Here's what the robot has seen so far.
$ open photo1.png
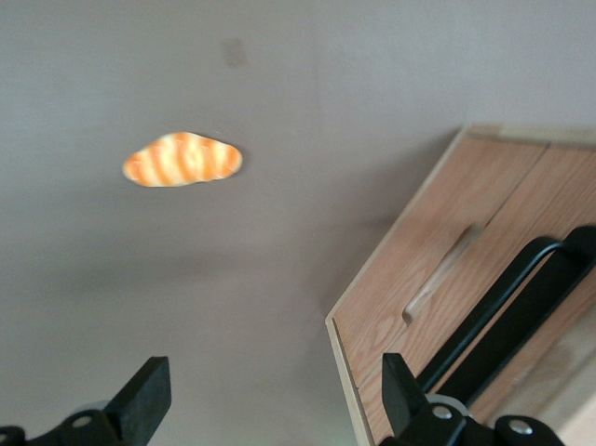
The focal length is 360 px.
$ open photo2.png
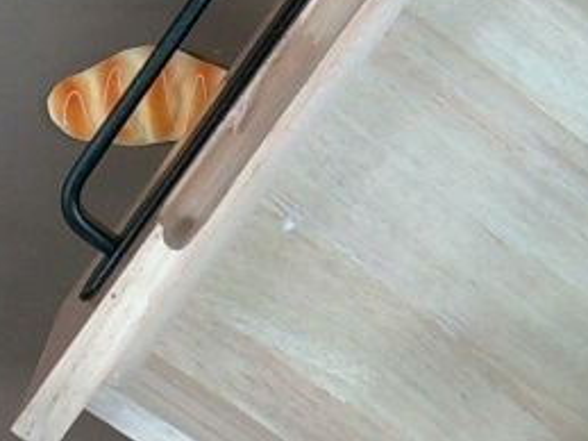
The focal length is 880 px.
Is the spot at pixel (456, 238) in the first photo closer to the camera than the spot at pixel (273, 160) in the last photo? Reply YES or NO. NO.
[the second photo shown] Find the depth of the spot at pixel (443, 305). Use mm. 418mm.
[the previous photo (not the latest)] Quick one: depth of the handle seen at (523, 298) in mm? 257mm.
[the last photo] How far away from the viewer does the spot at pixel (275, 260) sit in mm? 400mm.
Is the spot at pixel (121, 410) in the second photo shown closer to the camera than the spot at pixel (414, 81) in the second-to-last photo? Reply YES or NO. YES.
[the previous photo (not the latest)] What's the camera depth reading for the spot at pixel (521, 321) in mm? 253mm.
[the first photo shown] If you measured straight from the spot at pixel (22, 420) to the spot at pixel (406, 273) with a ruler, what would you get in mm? 609mm.
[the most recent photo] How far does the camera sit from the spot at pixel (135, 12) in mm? 570mm.
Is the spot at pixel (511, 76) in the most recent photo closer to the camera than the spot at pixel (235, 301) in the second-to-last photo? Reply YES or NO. YES.
